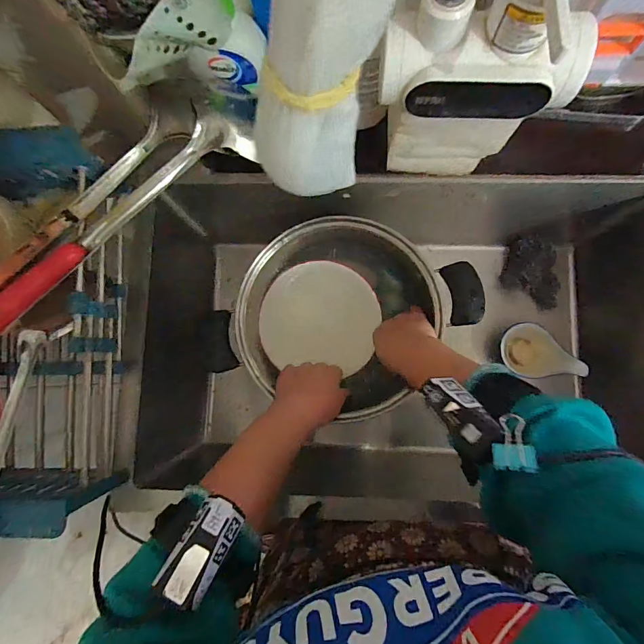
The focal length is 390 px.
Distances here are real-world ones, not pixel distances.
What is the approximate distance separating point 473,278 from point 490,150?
5.67 inches

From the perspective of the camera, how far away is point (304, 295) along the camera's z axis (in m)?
0.536

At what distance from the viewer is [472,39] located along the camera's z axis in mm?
269

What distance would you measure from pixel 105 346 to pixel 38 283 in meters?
0.092

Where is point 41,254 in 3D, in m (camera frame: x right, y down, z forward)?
(-0.250, -0.060, 0.343)

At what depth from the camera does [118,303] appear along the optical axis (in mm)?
426

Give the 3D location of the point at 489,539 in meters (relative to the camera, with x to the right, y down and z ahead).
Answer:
(0.152, 0.198, 0.351)

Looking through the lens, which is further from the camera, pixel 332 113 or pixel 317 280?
pixel 317 280

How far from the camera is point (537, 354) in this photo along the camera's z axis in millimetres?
576

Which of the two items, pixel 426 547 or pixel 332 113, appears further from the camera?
pixel 426 547

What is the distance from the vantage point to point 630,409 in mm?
510

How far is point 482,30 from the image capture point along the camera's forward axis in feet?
0.883

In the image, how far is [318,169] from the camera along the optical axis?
136 mm

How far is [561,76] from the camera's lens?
0.909 ft

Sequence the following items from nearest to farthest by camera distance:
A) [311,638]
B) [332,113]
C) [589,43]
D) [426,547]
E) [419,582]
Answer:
[332,113] < [311,638] < [419,582] < [589,43] < [426,547]

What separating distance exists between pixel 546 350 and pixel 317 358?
338 millimetres

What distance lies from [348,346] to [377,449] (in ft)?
0.953

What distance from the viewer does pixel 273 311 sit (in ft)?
1.771

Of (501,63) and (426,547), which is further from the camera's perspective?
(426,547)

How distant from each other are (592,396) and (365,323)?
1.194ft

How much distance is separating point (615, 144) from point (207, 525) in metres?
0.605

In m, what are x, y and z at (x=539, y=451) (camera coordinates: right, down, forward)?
(0.148, 0.088, 0.262)

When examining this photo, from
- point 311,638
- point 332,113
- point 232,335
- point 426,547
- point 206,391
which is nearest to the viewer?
point 332,113
